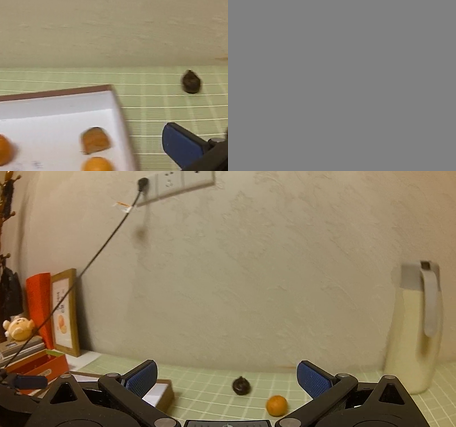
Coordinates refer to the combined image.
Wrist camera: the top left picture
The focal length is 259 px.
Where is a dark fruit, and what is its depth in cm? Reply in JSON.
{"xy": [191, 82], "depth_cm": 41.2}
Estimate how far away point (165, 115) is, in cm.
37.5
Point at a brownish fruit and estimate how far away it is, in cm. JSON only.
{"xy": [94, 140], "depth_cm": 30.7}
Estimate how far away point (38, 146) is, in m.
0.34
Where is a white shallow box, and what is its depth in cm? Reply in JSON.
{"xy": [57, 147], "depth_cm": 33.5}
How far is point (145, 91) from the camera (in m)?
0.44
